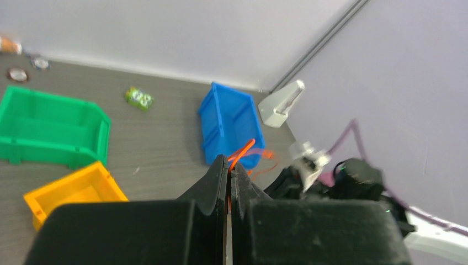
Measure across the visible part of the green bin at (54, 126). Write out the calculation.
Real size ≈ 13.0 cm
Edges: (51, 162), (57, 95)
Size in the image = √((57 - 51)² + (162 - 95)²) = 67 px
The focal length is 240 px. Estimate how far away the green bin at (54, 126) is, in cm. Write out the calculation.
Distance = focal length × real size / size in the image = 240 × 13.0 / 67 = 46.6 cm
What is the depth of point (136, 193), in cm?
52.8
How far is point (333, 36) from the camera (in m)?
0.945
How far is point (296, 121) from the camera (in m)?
1.069
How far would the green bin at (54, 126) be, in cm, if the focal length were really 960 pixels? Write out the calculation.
Distance = focal length × real size / size in the image = 960 × 13.0 / 67 = 186.3 cm
